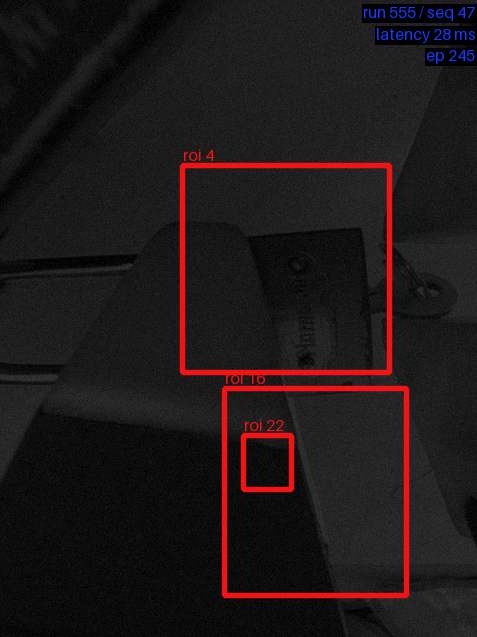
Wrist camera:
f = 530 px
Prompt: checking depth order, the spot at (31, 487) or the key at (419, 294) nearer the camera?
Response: the spot at (31, 487)

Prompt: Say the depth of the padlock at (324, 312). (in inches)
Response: 3.8 in

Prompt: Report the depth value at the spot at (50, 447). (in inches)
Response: 2.8 in

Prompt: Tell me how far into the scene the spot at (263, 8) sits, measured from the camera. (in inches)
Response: 4.3 in

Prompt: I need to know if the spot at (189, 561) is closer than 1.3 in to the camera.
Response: nope

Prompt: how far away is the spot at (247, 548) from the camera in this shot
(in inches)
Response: 2.8 in

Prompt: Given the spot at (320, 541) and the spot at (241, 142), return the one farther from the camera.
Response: the spot at (241, 142)

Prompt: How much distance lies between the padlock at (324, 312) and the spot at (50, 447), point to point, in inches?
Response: 2.0 in

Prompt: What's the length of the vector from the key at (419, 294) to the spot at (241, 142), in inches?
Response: 2.4 in

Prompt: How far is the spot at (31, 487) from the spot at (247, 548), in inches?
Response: 1.2 in

